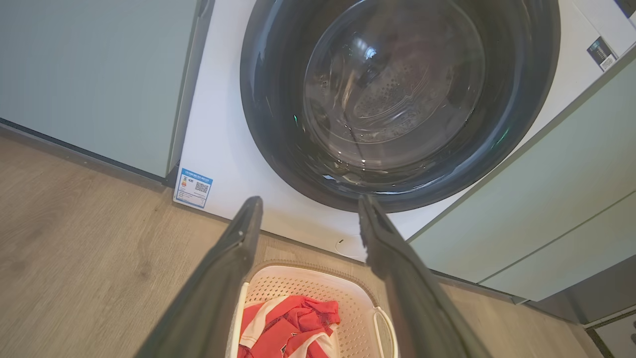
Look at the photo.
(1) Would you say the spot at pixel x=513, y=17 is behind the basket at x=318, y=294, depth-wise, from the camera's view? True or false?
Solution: false
